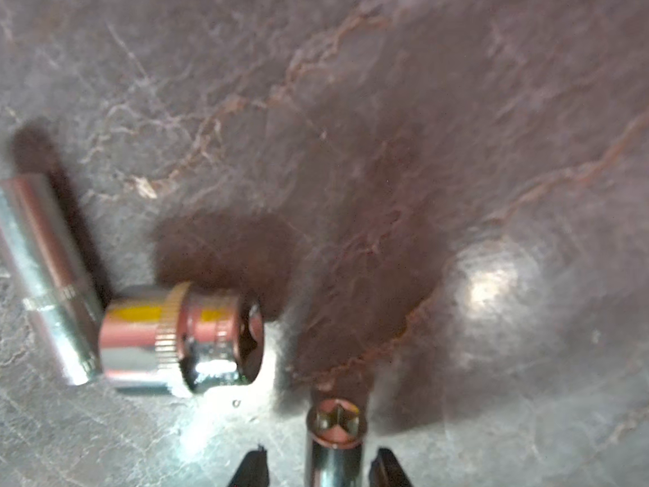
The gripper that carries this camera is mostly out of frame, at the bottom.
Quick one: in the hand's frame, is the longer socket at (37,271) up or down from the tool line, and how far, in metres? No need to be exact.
The gripper's vertical error to the longer socket at (37,271), expressed in its own frame, is 0.05 m up.
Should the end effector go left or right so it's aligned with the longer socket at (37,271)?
Relative to the end effector, the longer socket at (37,271) falls on the left.
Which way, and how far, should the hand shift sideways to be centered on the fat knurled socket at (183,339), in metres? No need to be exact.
The TCP must translate sideways to align with the fat knurled socket at (183,339), by 0.03 m to the left.
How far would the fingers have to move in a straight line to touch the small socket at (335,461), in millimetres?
The separation between the fingertips and the small socket at (335,461) measures 8 mm.
